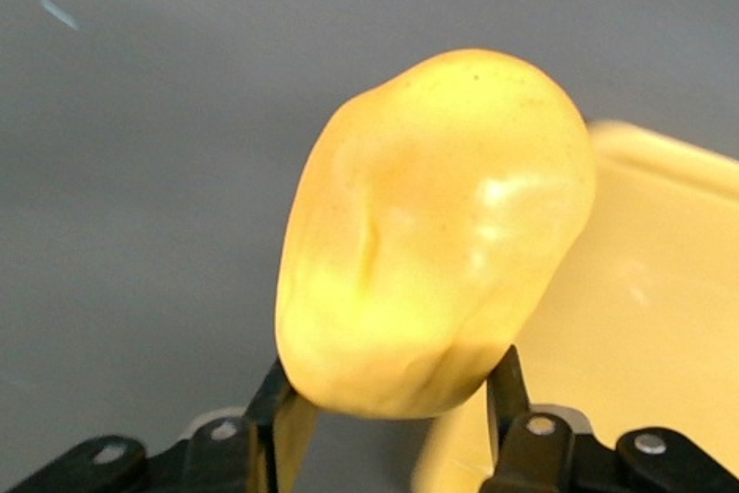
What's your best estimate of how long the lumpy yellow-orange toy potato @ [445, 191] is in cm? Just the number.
8.4
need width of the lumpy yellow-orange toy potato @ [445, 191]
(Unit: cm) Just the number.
5.6
